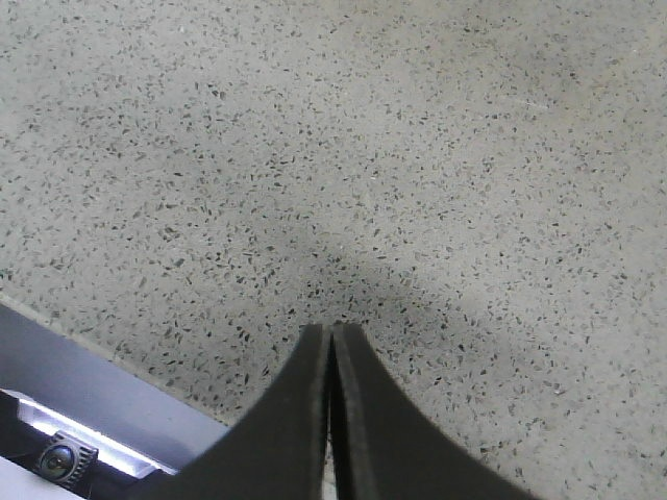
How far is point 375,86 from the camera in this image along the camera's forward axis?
0.808 feet

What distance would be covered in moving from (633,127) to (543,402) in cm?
15.2

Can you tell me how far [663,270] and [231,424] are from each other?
7.89 inches

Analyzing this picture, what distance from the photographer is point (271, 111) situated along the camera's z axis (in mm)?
232

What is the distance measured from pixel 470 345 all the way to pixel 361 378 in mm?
133

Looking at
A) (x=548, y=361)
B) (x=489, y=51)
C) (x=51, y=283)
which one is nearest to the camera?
(x=51, y=283)

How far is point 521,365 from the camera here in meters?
0.207

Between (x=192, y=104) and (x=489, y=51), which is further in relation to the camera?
(x=489, y=51)

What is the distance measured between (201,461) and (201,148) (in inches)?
6.75

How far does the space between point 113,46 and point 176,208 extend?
83 millimetres

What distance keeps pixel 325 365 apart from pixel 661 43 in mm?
302

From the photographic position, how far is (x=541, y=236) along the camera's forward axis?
23.1 centimetres

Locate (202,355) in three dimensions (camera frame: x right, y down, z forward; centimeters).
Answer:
(-4.7, 4.4, 19.0)

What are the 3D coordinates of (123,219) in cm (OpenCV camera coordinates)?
(-8.1, -0.7, 20.3)

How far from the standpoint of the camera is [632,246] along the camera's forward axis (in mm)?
237

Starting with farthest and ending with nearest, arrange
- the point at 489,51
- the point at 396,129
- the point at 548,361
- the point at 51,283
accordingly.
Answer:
the point at 489,51
the point at 396,129
the point at 548,361
the point at 51,283

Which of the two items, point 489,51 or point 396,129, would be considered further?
point 489,51

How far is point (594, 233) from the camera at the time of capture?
23.7 cm

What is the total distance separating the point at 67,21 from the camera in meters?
0.229

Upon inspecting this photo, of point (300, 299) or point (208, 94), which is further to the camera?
point (208, 94)

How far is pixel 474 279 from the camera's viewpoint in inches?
8.59

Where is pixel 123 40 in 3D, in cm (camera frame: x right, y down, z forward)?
(-9.2, -8.8, 23.1)

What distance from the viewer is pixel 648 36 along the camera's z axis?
0.290m
